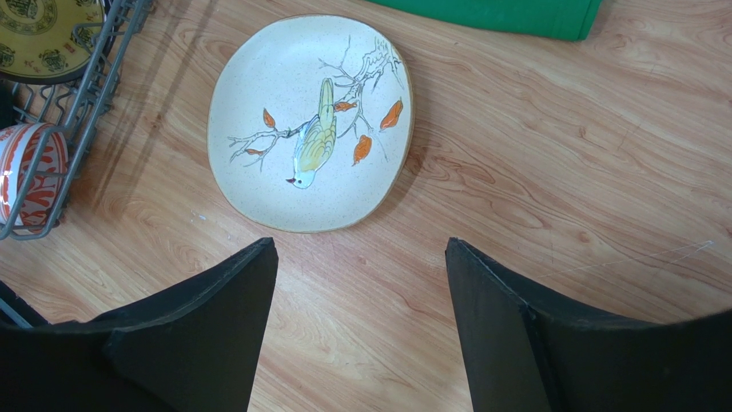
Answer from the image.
> distance from camera to the cream floral plate at (x=314, y=120)? Roughly is fine.
34 cm, roughly.
> Is the surface at (x=517, y=375) in excess of 4 cm from the lens?
yes
> Find the real distance, not the image one, between the surface at (x=511, y=208) and the cream floral plate at (x=314, y=120). Roughly is fine.
Best guess: 19 cm.
